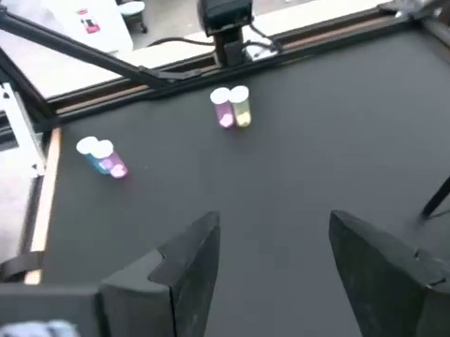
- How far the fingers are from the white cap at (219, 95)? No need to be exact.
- 0.37m.
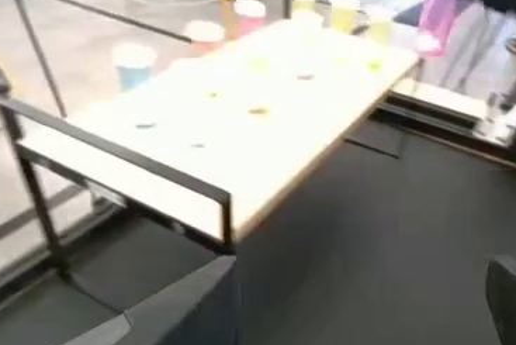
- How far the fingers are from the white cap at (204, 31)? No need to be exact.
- 0.36m.
